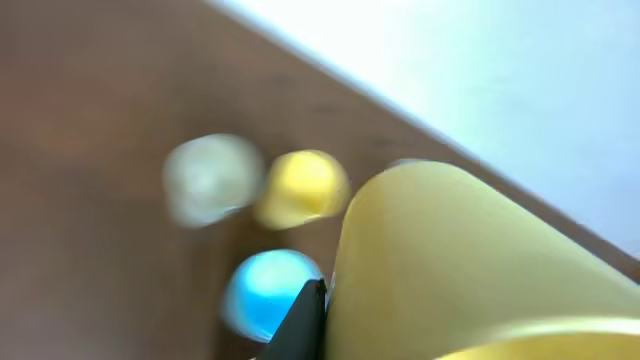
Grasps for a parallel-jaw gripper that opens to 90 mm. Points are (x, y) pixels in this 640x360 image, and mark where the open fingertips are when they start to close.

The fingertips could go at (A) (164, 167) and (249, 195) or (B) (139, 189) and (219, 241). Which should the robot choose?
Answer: A

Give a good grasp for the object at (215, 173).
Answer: [[164, 166], [247, 203]]

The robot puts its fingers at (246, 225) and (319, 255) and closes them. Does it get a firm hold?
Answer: No

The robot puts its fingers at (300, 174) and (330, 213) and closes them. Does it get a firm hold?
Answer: No

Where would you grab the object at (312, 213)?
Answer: [[263, 172], [320, 219]]

